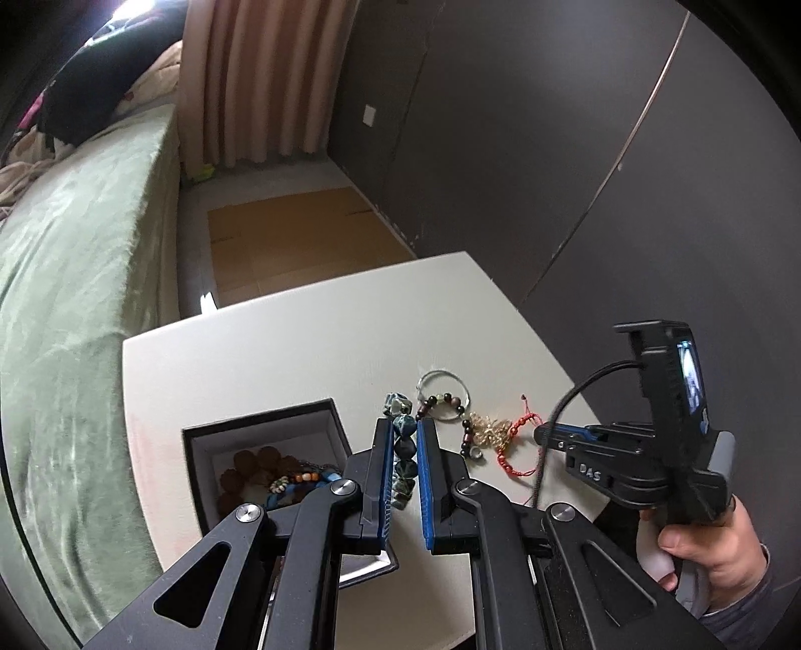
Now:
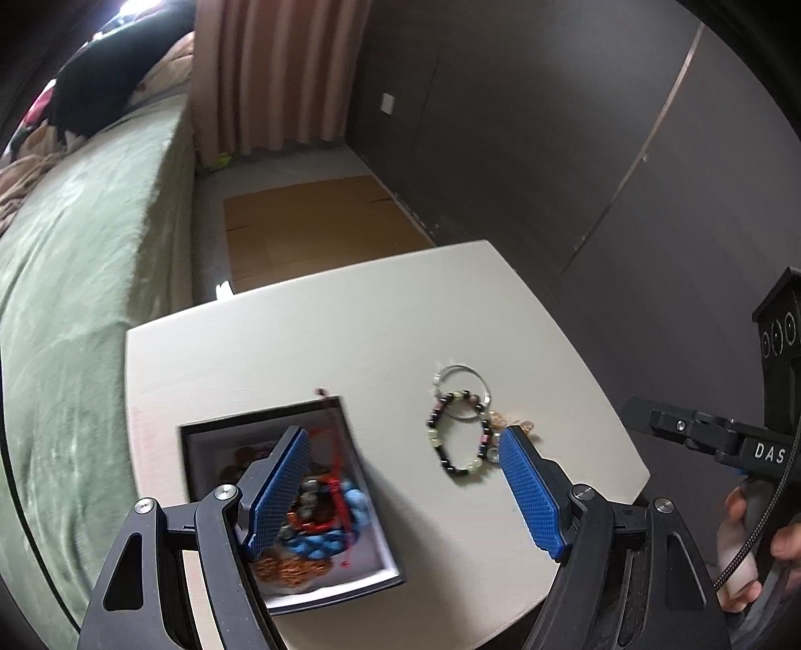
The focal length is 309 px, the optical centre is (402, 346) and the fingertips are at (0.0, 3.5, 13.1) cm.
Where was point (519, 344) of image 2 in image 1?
[497, 349]
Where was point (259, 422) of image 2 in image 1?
[256, 424]
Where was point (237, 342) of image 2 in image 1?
[230, 351]
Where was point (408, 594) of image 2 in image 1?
[401, 582]
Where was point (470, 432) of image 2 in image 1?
[452, 432]
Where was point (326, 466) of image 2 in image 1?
[318, 465]
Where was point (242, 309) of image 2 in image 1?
[235, 320]
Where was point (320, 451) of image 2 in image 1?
[313, 451]
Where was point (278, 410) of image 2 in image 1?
[274, 413]
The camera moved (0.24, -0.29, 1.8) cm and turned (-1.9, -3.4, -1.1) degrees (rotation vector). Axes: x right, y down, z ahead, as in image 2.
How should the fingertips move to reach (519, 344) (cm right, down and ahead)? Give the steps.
In image 1: (497, 349)
Lens distortion: small
Corrected for the turn = (497, 349) rotated by (1.9, 3.4, 1.1) degrees = (518, 341)
Disparity in y = 341 - 344 = -3 px, too small to triangulate
Depth ≈ 29.8 cm
Right of the camera ≈ 11.9 cm
Down from the camera ≈ -0.3 cm
Offset = (right, down, depth) - fingertips = (11.9, -0.3, 29.8) - (0.0, 3.5, 13.1) = (11.9, -3.8, 16.7) cm
If I closed now, would that point be between the fingertips? no
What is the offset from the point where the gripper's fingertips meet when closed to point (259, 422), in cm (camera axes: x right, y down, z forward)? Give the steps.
In image 1: (256, 424)
Lens distortion: large, but it has little effect on this depth
Corrected for the turn = (256, 424) rotated by (1.9, 3.4, 1.1) degrees = (278, 409)
Disparity in x = 278 - 259 = 19 px
Pixels from centre = 278 - 402 = -124 px
Depth = (focal length * move right - pixels from centre * move ahead) / disparity = (309 * 0.24 - (-124) * 1.8) / 19 = (74.16 - (-223.2)) / 19 = 297.36 / 19 = 15.7 cm
Right of the camera ≈ -8.1 cm
Down from the camera ≈ 4.2 cm
Offset = (right, down, depth) - fingertips = (-8.1, 4.2, 15.7) - (0.0, 3.5, 13.1) = (-8.1, 0.7, 2.6) cm
If I closed now, would that point be between the fingertips? no
